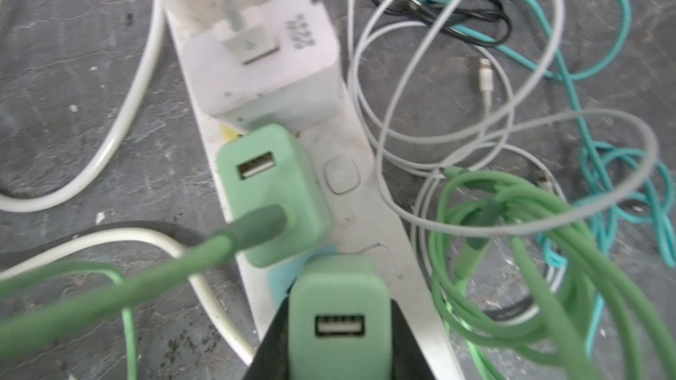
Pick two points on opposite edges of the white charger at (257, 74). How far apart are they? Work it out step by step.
Physical size ~ 4.9 cm
Edges: (194, 99), (339, 44)
Apparent size = sqrt((339 - 194)**2 + (99 - 44)**2) = 155 px
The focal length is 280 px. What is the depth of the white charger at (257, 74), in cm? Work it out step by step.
Distance = focal length * physical size / apparent size = 280 * 4.9 / 155 = 8.9 cm
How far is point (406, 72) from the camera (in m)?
0.177
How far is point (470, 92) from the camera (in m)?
0.176
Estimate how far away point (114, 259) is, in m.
0.160
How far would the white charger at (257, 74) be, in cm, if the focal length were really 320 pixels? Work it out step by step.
Distance = focal length * physical size / apparent size = 320 * 4.9 / 155 = 10.1 cm
